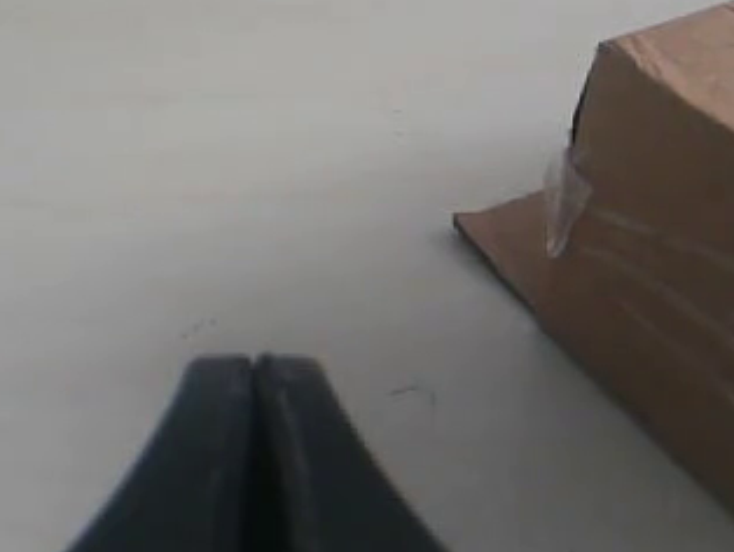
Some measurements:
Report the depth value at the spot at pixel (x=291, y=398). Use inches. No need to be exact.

Around 4 inches.

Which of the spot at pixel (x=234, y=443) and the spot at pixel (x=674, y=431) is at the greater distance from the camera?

The spot at pixel (x=674, y=431) is further.

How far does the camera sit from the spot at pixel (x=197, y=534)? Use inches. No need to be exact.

Close to 3 inches.

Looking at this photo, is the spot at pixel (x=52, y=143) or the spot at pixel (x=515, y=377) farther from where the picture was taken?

Looks like the spot at pixel (x=52, y=143).

